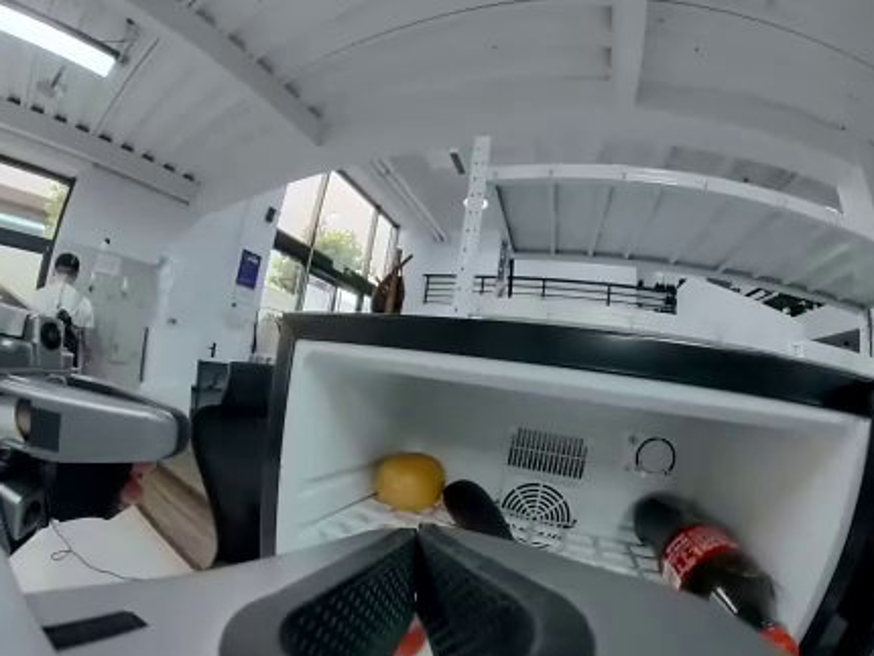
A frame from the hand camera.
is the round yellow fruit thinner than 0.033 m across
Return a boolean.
False
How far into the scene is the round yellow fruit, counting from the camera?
Seen from the camera, the round yellow fruit lies at a depth of 0.285 m.
